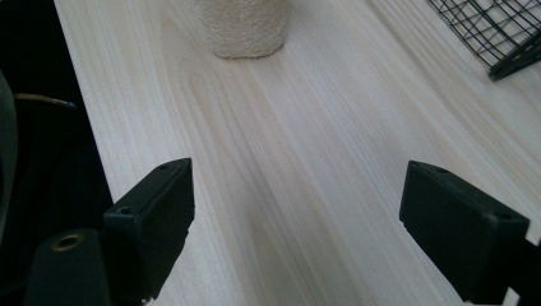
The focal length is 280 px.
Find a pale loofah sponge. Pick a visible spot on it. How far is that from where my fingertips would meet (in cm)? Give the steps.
Where the fingertips would meet: pixel (292, 169), depth: about 11.2 cm
Pale loofah sponge: pixel (243, 23), depth: about 16.0 cm
Ahead = object depth - fingertip depth = 16.0 - 11.2 = 4.8 cm
Right of the fingertips: about -2.4 cm
Down from the fingertips: about -8.1 cm
Total distance = sqrt(ahead^2 + right^2 + down^2) = sqrt(4.8^2 + (-2.4)^2 + (-8.1)^2) = 9.7 cm
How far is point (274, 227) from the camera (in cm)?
15.1
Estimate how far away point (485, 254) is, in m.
0.064
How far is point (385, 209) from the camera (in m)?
0.152
